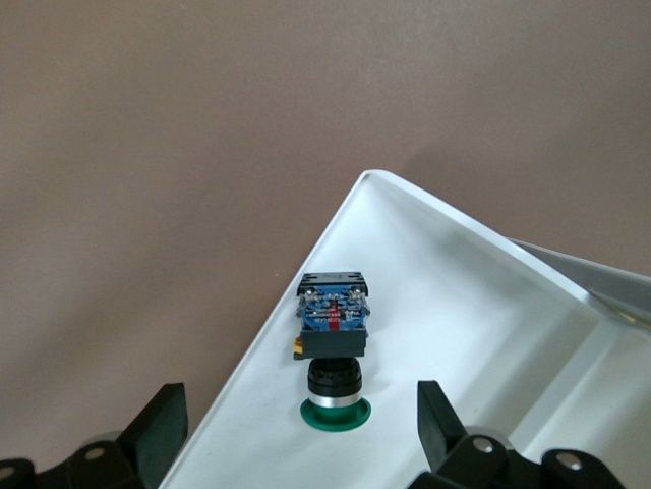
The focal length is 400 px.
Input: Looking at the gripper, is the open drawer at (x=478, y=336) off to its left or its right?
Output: Right.
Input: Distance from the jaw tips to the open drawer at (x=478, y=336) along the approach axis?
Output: 2.6 inches.
